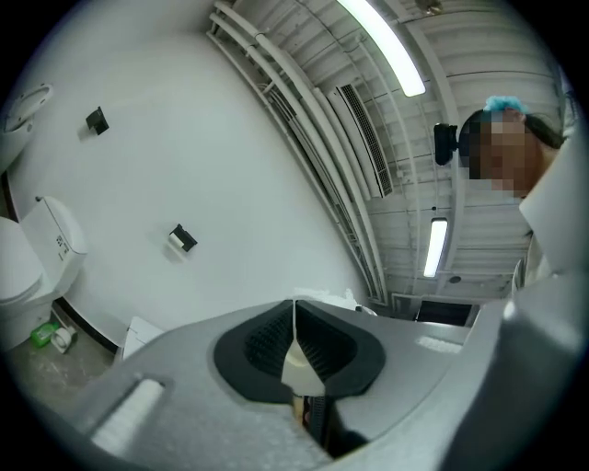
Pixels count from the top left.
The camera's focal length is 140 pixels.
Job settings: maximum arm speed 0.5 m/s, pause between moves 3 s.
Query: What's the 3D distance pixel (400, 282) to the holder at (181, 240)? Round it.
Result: about 430 centimetres
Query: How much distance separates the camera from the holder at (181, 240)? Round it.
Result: about 81 centimetres
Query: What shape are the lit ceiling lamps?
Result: They are long, narrow strips.
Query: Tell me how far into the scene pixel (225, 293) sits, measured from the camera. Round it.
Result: about 106 centimetres
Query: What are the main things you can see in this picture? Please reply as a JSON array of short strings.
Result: ["toilet", "white wall", "black wall-mounted fixtures", "pipes", "ceiling lights", "vent grille", "person with blurred face", "black gripper fingers", "green and white items on the floor"]
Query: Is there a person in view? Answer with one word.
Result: Yes
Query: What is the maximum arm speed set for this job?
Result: The maximum arm speed is 0.5 m/s.
